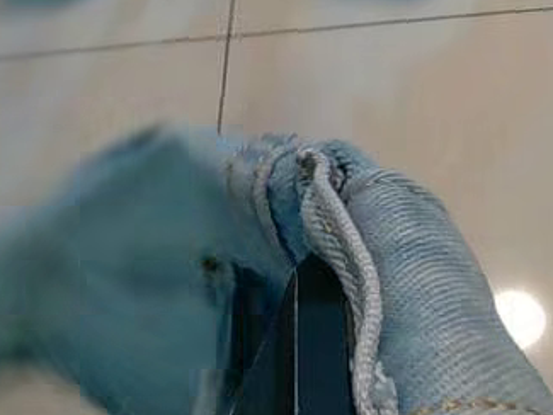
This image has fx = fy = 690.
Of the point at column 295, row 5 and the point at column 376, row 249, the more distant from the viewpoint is the point at column 295, row 5.
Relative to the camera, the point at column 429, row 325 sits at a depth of 7 cm.
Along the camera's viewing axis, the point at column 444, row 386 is 7 cm out.
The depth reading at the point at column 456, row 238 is 9 cm.
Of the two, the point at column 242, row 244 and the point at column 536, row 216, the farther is the point at column 536, row 216.
